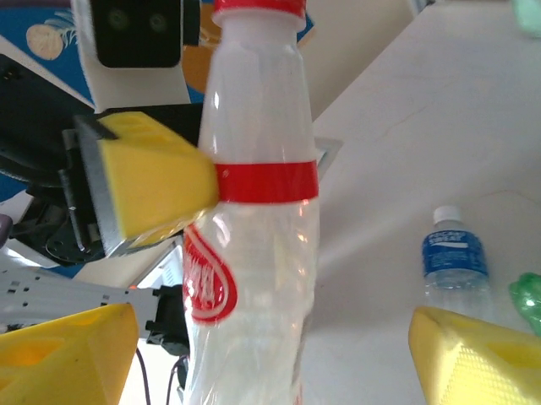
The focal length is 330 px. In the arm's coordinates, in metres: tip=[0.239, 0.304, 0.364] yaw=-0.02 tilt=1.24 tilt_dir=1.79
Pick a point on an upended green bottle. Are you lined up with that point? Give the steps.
Upended green bottle: at (525, 291)
Going straight down, the gripper lands: below the picture
Gap right in the picture ~ 0.086 m
Gap up in the picture ~ 0.101 m
Picture right, in the arm's axes = (cos(yaw), sin(yaw)) = (cos(-0.02), sin(-0.02)) = (1.000, -0.020)
Picture up, in the arm's axes = (-sin(yaw), cos(yaw)) = (0.020, 1.000)
Move = gap right * picture right + gap up * picture up = 0.086 * (1.000, -0.020) + 0.101 * (0.020, 1.000) = (0.088, 0.099) m
Goal = tip + move = (0.239, 0.304) + (0.088, 0.099) = (0.327, 0.403) m
Distance to move = sqrt(0.088**2 + 0.099**2) = 0.132 m
Lined up (within 0.02 m)? 0.132 >= 0.02, so no
